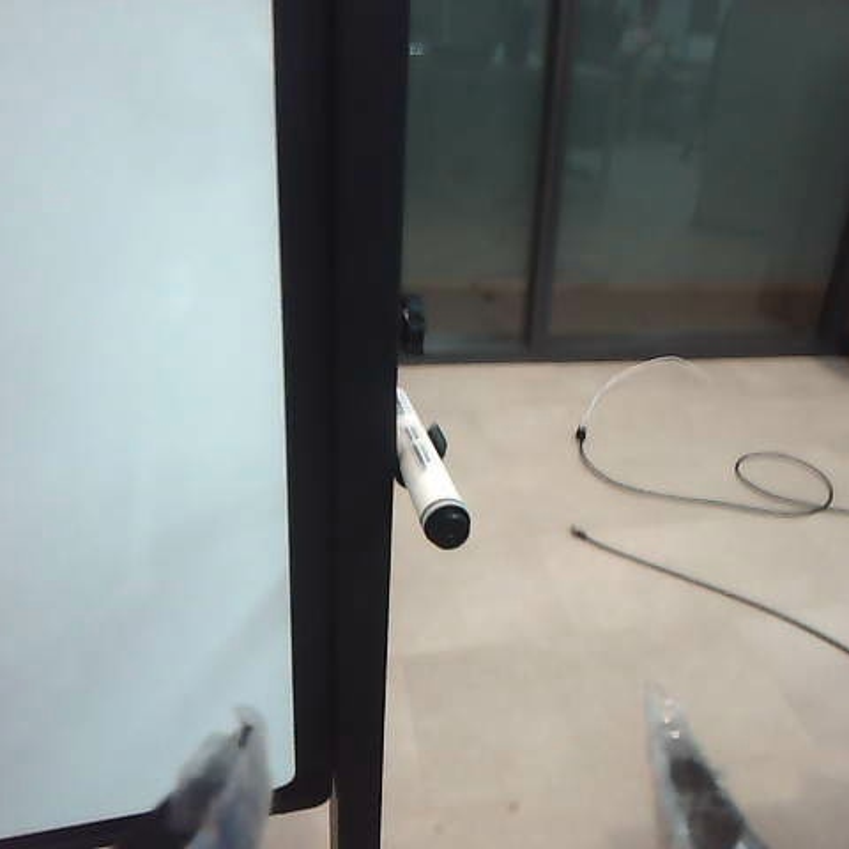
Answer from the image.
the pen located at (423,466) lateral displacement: Left: 3 cm
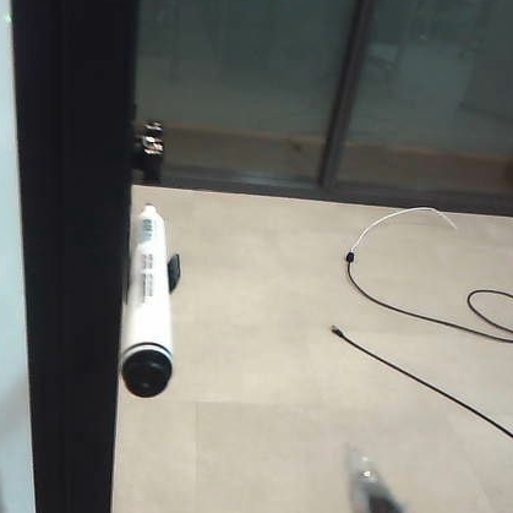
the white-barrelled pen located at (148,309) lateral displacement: Left: 2 cm
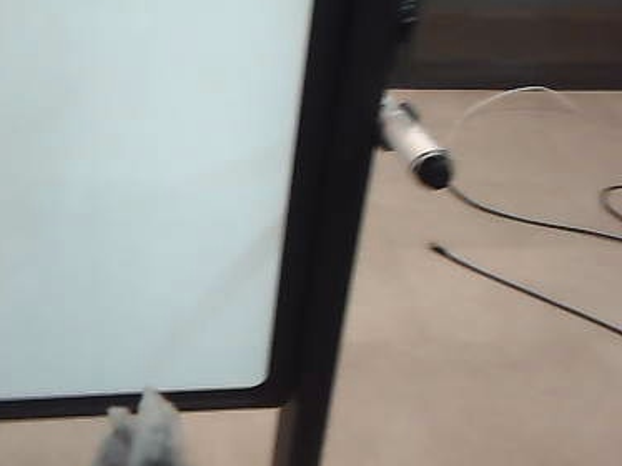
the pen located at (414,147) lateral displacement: Right: 9 cm
